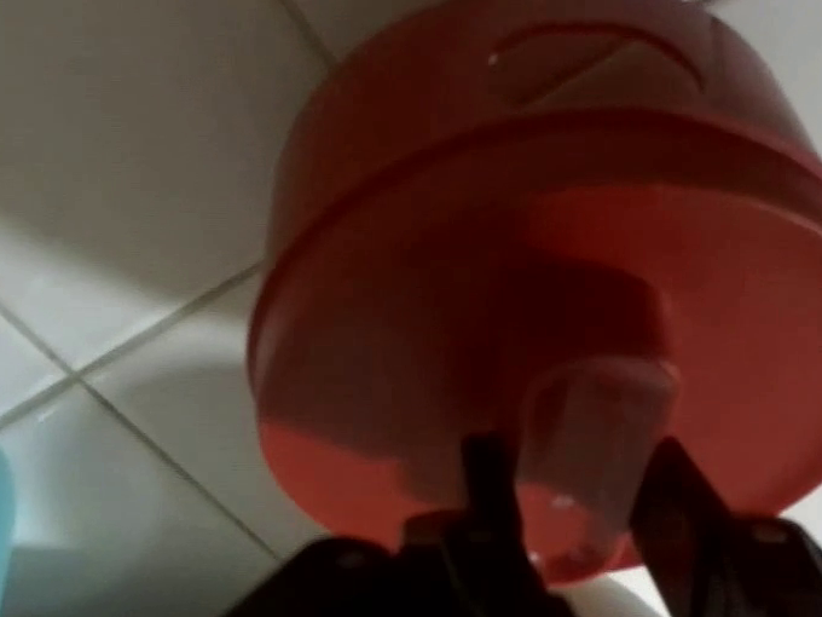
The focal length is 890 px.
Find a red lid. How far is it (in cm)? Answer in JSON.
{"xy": [574, 277], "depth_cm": 13.7}
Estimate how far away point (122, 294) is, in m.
0.231
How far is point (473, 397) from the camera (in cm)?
15.8
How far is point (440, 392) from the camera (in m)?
0.158
